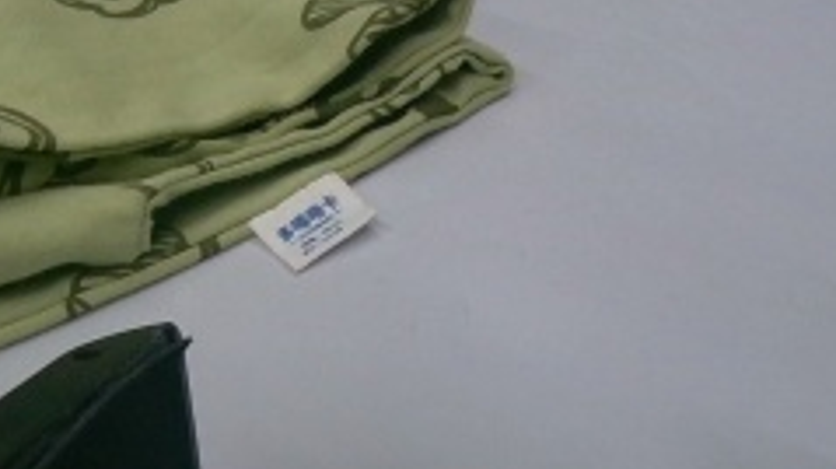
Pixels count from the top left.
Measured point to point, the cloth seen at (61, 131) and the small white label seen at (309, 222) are 5.9 centimeters apart.
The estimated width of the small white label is 2.6 centimeters.
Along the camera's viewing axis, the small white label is 18.9 centimeters out.
